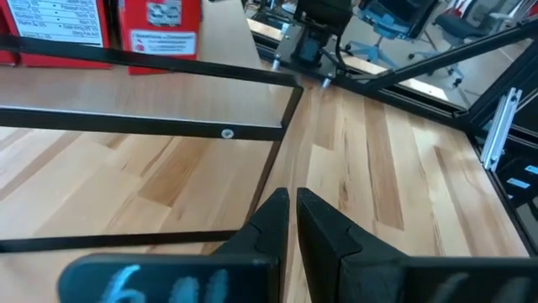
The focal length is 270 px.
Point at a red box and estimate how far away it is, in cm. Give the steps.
Position in the image: (160, 22)
Opposite edges: (121, 29), (198, 29)
Span in the image = 198 − 121 = 77 px
Physical span ≈ 4.3 cm
Depth = focal length × physical span / span in the image = 270 × 4.3 / 77 = 15.1 cm
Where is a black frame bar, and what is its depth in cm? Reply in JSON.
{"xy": [19, 117], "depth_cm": 13.2}
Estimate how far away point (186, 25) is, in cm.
16.4
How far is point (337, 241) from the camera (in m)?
0.07
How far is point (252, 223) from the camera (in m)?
0.07
